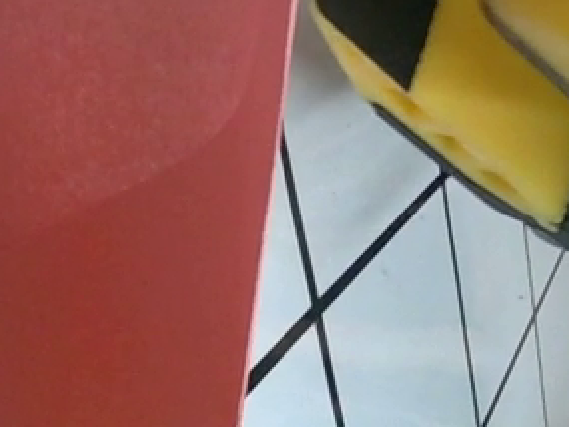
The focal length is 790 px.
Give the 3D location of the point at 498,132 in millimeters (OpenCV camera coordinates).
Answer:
(35, -13, 134)

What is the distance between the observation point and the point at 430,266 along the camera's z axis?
9.97 inches

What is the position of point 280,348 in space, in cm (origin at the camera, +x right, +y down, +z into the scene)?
(-0.1, 2.9, 16.9)

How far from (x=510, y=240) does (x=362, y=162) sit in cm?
15.3

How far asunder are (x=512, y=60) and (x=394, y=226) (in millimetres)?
102

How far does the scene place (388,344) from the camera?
0.221m

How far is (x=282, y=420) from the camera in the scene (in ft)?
0.553

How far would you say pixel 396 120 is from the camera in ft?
0.485

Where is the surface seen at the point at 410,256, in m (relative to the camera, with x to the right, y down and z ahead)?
(0.037, 0.013, 0.239)

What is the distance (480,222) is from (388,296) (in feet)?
0.309

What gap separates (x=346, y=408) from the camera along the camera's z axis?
7.73 inches

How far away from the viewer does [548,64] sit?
0.262 feet

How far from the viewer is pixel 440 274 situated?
26.3cm

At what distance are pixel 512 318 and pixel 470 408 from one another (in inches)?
2.64

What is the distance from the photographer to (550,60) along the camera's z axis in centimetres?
7.8

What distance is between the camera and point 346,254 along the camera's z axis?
0.200 m
